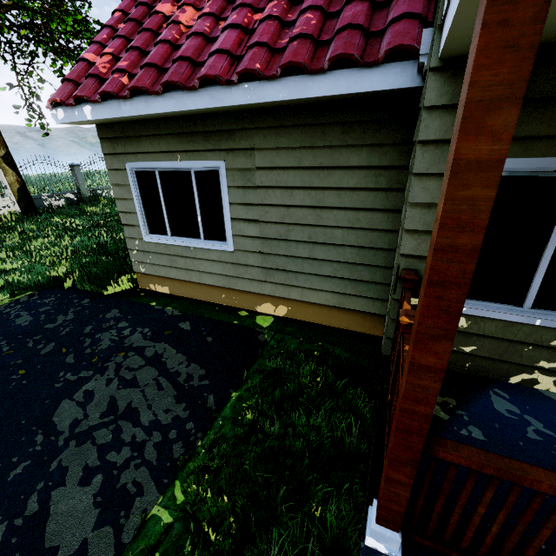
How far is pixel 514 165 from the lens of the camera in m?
2.15

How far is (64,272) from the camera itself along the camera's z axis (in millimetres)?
6488

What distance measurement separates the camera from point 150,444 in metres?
2.74

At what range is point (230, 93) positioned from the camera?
318cm

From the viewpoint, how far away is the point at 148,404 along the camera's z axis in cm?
317

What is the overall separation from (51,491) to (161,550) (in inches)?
47.0

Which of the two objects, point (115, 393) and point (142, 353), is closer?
point (115, 393)

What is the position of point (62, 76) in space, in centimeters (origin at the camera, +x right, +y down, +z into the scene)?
(-509, -479, 659)

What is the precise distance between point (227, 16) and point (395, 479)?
521 centimetres

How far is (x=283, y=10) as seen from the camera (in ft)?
10.6

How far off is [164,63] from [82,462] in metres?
4.69

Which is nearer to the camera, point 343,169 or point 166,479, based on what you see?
point 166,479

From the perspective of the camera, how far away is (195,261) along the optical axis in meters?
5.07

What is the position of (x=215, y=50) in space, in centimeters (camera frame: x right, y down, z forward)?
(-73, -266, 326)

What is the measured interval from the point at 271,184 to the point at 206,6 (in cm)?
260

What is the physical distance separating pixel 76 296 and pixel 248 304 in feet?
11.8

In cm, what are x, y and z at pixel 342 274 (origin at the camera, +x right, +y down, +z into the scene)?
(94, -4, 404)

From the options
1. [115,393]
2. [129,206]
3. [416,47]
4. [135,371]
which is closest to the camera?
[416,47]

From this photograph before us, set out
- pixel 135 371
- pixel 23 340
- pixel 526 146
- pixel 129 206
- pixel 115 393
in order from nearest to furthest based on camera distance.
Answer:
pixel 526 146 → pixel 115 393 → pixel 135 371 → pixel 23 340 → pixel 129 206

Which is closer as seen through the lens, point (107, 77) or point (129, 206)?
point (107, 77)

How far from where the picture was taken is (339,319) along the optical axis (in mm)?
4391

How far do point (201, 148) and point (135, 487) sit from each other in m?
4.10

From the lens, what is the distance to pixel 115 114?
390cm
